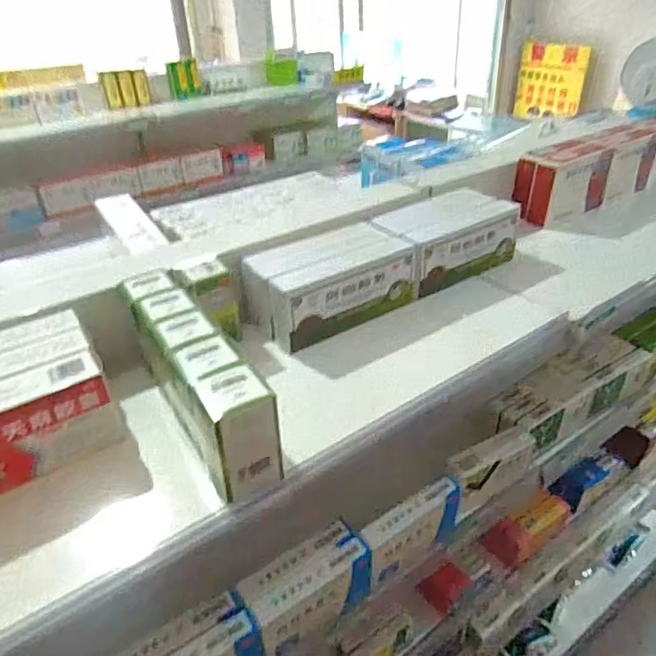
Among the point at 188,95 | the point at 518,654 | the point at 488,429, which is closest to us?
the point at 488,429

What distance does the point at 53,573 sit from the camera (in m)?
0.42

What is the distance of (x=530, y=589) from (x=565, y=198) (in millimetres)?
799

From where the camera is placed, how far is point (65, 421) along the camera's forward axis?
43.3cm

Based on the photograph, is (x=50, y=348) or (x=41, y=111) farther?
(x=41, y=111)

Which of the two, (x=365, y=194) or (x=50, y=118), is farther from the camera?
(x=50, y=118)

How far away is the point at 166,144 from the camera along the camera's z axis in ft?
6.23

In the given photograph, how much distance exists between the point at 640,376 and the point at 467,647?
24.87 inches

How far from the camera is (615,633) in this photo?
1.47 m

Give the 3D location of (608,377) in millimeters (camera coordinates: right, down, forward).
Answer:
(419, 74, 774)

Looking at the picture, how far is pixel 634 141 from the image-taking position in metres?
0.85

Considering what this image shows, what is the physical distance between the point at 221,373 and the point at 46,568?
0.693ft

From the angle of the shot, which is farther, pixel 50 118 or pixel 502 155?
pixel 50 118

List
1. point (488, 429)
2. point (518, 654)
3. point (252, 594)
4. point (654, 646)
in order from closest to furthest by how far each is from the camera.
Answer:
1. point (252, 594)
2. point (488, 429)
3. point (518, 654)
4. point (654, 646)

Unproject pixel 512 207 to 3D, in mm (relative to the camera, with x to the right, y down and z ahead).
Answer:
(239, -156, 671)

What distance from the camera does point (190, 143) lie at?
190.2 cm

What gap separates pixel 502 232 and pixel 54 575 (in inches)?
24.58

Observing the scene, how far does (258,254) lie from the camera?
2.025 feet

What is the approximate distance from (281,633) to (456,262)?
469 mm

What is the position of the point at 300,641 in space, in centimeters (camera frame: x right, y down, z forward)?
(-3.0, 33.5, 55.3)

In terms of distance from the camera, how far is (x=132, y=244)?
0.62 m

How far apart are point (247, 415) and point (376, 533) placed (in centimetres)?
27.5

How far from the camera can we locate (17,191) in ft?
4.94
